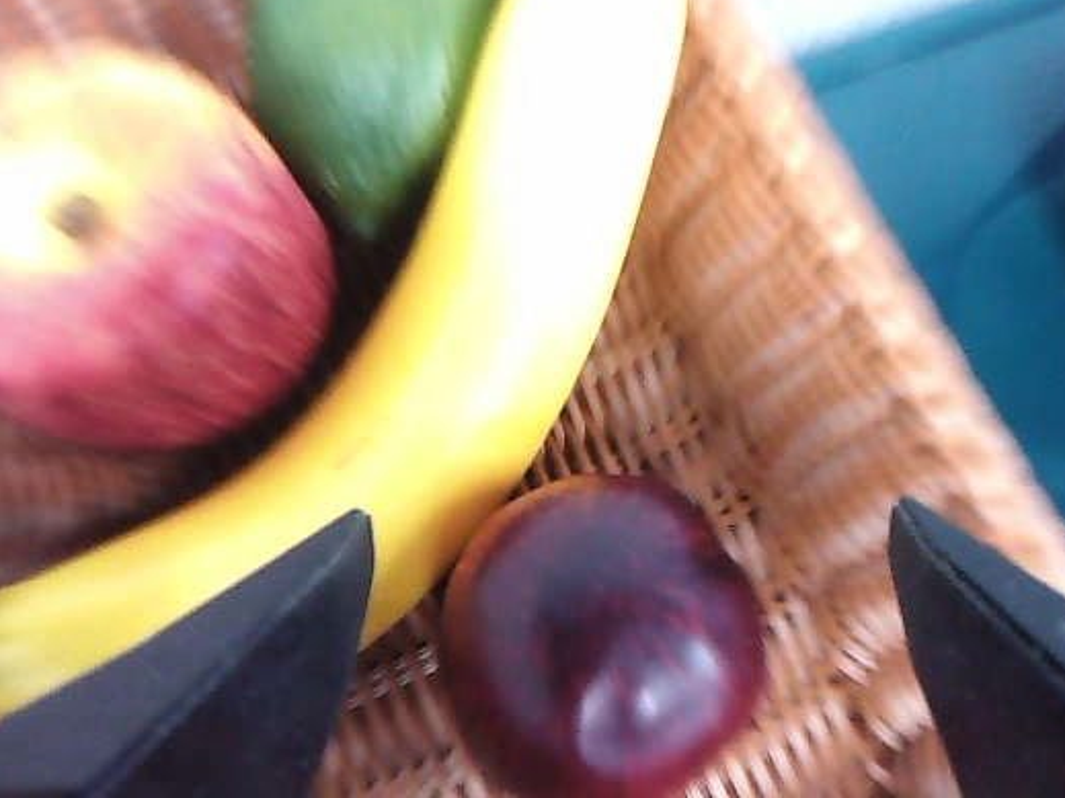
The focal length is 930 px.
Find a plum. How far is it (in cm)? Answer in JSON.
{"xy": [602, 634], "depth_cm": 15.2}
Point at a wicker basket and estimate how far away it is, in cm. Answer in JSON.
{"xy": [784, 347], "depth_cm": 20.5}
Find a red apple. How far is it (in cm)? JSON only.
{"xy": [140, 247], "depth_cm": 16.3}
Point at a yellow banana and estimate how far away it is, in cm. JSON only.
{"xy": [497, 286], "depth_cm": 18.6}
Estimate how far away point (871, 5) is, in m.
0.293
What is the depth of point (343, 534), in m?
0.113
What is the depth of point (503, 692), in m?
0.153
